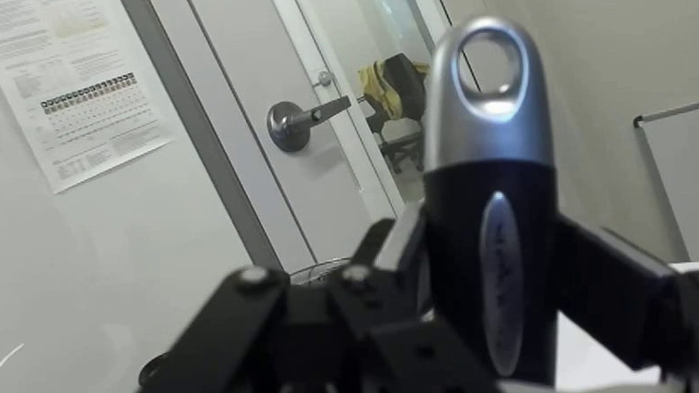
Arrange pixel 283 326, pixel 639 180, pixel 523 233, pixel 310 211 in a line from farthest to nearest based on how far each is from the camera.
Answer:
pixel 639 180 > pixel 310 211 > pixel 523 233 > pixel 283 326

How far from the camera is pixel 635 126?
1900 mm

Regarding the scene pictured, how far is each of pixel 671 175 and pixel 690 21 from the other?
44.9 cm

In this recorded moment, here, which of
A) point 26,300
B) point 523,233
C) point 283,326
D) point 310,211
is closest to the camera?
point 283,326

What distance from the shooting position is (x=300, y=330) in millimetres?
123

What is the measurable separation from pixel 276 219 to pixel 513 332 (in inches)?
41.49

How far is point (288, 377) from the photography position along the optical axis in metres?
0.125

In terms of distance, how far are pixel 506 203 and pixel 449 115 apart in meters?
0.025

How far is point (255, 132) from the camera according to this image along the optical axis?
3.943 feet

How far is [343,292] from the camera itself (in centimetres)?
12.2

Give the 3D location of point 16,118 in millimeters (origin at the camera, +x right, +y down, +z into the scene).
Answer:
(-792, -188, 1565)

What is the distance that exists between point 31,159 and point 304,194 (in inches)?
29.84

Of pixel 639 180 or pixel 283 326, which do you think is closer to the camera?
pixel 283 326

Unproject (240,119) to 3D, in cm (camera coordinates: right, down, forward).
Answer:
(-19.8, -14.0, 118.5)

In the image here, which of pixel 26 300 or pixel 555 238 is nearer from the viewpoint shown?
pixel 555 238

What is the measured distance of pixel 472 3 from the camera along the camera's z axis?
1.962 metres

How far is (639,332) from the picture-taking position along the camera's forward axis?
0.132 meters

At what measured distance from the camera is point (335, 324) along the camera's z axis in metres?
0.122

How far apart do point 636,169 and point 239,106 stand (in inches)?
51.58

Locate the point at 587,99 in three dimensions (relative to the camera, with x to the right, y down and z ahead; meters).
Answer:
(0.717, -0.293, 1.946)

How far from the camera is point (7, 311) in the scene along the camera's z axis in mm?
1505

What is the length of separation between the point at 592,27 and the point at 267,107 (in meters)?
1.100

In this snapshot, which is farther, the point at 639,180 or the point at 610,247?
the point at 639,180
